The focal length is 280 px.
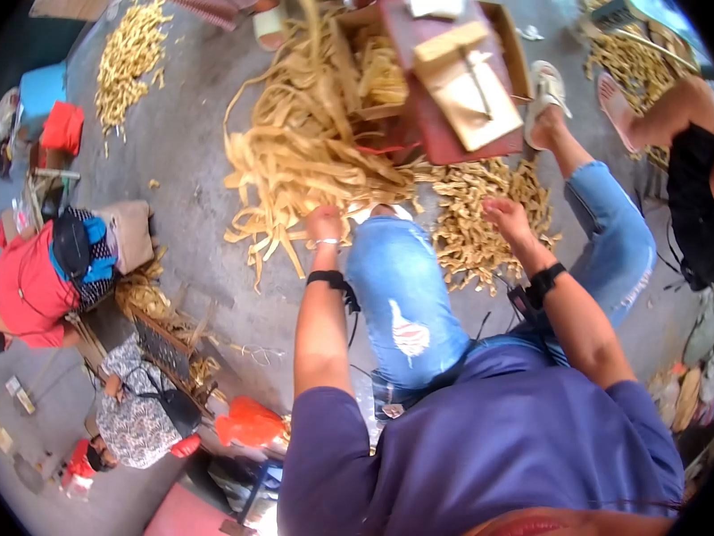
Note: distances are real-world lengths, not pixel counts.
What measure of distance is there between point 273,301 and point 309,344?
0.666m

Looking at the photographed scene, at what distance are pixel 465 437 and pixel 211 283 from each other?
1.082 m

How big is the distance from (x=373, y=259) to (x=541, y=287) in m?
0.269

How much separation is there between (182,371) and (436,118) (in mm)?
1119

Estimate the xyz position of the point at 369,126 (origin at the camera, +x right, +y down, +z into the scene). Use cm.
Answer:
(3.3, -34.0, 59.8)

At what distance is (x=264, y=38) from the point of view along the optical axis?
1.830ft

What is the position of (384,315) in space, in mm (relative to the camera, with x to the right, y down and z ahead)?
(31, 53, 299)

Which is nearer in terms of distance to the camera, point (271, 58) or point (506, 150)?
point (506, 150)

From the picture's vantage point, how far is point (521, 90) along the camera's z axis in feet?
1.158

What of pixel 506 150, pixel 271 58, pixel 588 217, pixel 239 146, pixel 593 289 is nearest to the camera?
pixel 506 150

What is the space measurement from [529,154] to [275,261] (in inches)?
34.29

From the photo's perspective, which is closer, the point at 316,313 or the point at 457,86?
the point at 457,86

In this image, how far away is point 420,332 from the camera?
0.310m

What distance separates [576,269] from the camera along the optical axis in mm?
359

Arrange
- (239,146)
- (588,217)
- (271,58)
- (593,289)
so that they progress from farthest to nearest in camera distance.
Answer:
(239,146), (271,58), (588,217), (593,289)

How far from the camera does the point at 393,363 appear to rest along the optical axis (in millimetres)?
362

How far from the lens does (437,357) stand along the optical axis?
0.355 m

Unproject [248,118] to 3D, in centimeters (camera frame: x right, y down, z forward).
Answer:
(-32.7, -45.3, 69.6)

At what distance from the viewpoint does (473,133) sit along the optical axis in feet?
0.808

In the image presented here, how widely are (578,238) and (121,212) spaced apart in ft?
5.084

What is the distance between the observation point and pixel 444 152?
270 mm

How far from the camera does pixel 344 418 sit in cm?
25.4

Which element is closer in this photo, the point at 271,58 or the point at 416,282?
the point at 416,282
